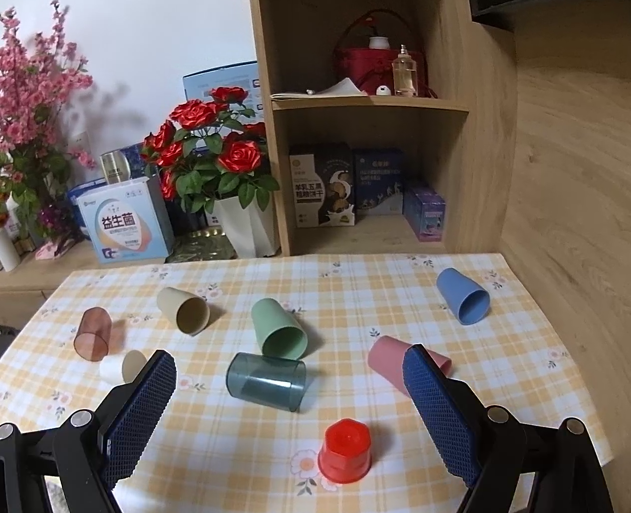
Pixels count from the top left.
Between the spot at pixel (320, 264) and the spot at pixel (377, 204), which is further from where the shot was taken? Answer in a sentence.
The spot at pixel (377, 204) is the more distant one.
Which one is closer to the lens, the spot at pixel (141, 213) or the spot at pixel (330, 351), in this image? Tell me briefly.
The spot at pixel (330, 351).
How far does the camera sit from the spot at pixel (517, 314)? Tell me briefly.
Roughly 0.505 metres.
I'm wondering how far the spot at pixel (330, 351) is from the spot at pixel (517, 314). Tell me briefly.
Best guess: 0.378 metres.
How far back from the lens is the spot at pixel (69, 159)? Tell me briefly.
Around 0.913 metres.
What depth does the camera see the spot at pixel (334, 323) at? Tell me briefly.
0.529 metres from the camera.
